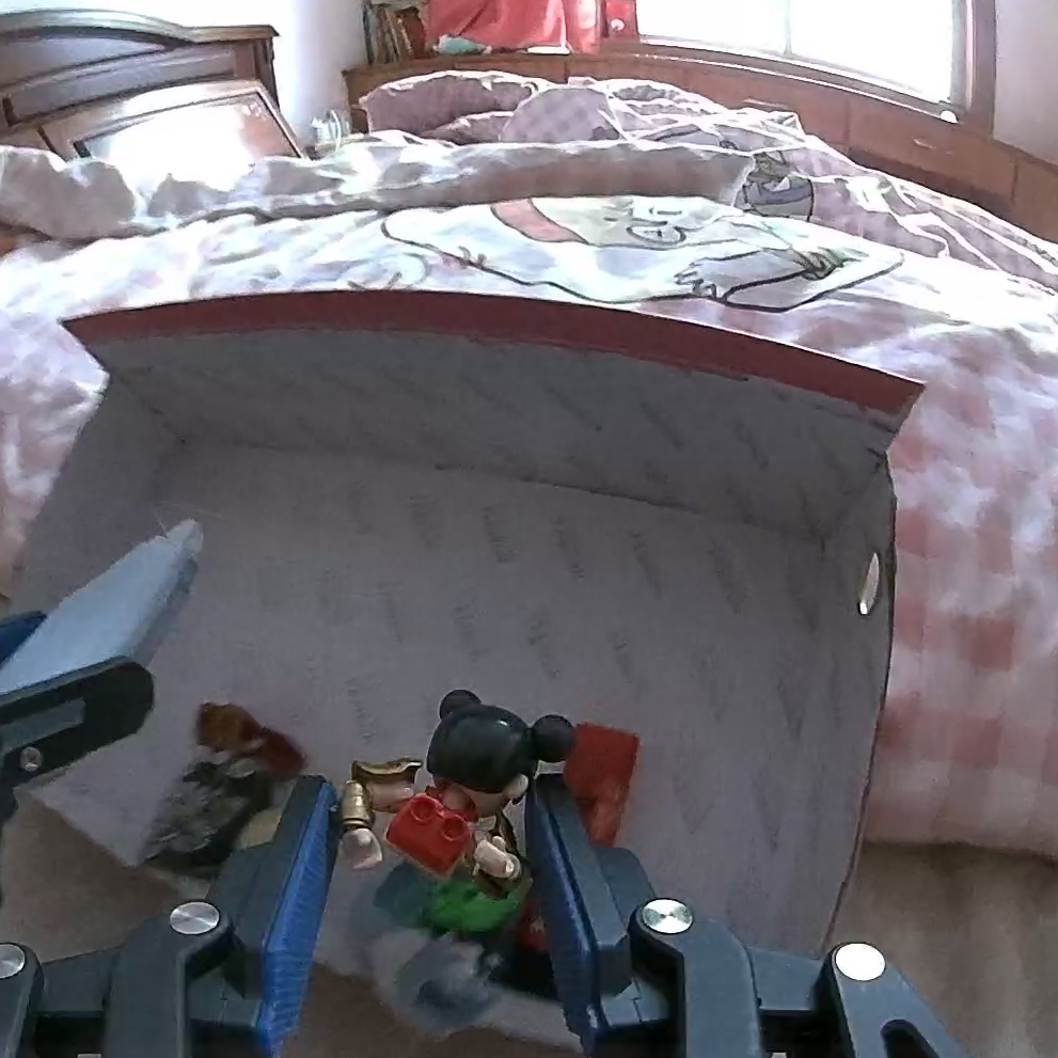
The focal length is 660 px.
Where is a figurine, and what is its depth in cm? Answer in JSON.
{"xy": [485, 754], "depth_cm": 11.5}
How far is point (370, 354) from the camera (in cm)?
18.3
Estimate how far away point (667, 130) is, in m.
0.67
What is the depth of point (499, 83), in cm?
81.7
